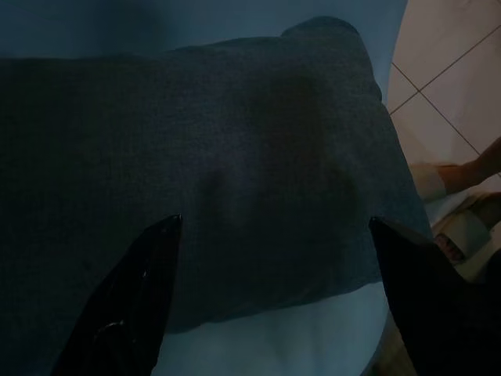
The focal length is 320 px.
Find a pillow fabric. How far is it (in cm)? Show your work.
Position in the image: (261, 139)
Opposite edges: (181, 48), (218, 320)
Span in pixels = √((218 - 181)² + (320 - 48)²) = 275 px
Real span ≈ 19.2 cm
Depth = focal length × real span / span in pixels = 320 × 19.2 / 275 = 22.3 cm
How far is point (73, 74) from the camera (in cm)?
21.9
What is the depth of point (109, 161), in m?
0.188
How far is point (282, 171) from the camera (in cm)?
19.7
